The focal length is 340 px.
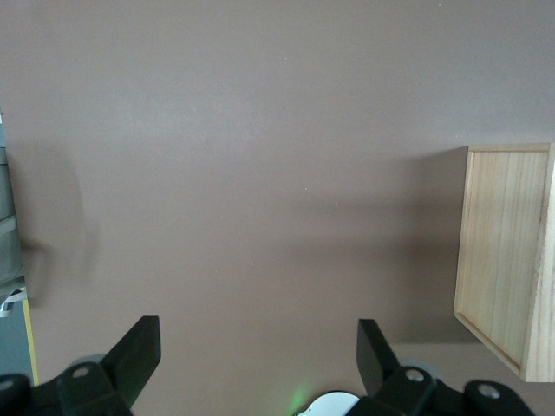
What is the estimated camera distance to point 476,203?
24.20 inches

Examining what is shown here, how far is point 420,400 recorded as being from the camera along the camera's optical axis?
0.309 ft

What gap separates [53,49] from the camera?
0.619 meters

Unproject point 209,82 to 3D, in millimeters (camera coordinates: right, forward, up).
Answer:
(-132, 625, 241)

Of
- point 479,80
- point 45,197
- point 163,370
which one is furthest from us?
point 163,370

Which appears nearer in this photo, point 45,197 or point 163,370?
point 45,197

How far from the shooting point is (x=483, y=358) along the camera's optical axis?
712mm

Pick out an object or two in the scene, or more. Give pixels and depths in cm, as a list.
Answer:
- box (508, 260): 52.5 cm

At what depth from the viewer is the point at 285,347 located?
715 millimetres

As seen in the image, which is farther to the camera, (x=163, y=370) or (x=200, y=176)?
(x=163, y=370)

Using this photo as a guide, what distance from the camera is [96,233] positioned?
678mm

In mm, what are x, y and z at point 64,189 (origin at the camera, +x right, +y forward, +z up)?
(-429, 664, 45)

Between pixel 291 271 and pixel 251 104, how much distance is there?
33.8cm

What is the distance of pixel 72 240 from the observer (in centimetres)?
68.2

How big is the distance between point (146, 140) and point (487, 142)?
2.139ft

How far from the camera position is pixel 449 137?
634 millimetres

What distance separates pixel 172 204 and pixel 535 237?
0.607m

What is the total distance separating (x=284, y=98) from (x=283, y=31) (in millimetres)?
117
